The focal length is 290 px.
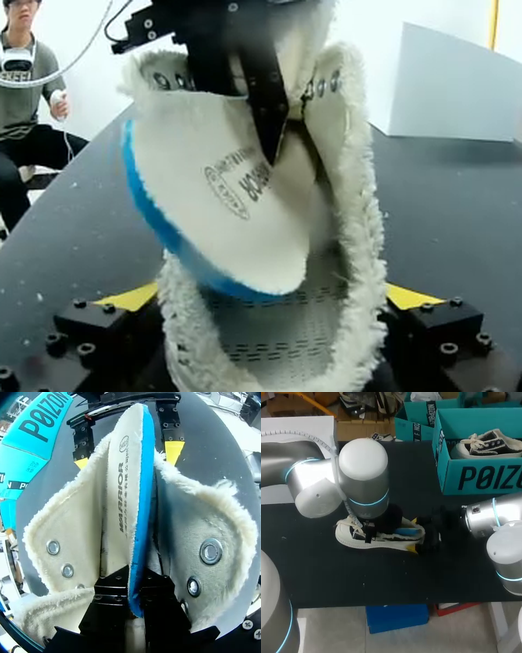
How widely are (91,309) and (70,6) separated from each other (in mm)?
1739

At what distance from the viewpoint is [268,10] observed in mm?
127

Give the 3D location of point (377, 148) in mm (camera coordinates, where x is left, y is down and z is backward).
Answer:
(-125, -50, -295)

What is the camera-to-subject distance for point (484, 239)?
0.16 metres

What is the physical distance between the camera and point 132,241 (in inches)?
6.32

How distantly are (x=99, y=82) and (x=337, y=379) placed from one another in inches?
67.90

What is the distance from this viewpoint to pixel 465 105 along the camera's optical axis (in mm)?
319

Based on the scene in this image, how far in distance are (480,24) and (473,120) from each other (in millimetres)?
1698

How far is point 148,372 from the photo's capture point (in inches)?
3.72

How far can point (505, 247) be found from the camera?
0.503 ft

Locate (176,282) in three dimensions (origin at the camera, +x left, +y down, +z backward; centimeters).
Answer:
(2.7, 2.7, -8.7)

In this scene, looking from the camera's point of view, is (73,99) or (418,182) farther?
(73,99)

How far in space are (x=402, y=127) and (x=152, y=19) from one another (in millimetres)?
309

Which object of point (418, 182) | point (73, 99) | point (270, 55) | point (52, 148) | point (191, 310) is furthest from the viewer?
point (73, 99)

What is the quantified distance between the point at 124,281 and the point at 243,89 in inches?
4.77

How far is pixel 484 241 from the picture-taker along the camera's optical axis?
0.16 m

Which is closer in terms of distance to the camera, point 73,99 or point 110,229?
point 110,229

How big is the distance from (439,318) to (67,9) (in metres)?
1.81

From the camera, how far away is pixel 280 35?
5.56 inches

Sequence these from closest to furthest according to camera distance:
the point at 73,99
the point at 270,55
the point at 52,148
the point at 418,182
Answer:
the point at 270,55
the point at 418,182
the point at 52,148
the point at 73,99

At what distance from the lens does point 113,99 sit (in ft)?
4.69

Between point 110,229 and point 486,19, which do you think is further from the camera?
point 486,19

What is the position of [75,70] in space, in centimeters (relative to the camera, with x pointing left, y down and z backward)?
(104.8, -68.6, -129.3)
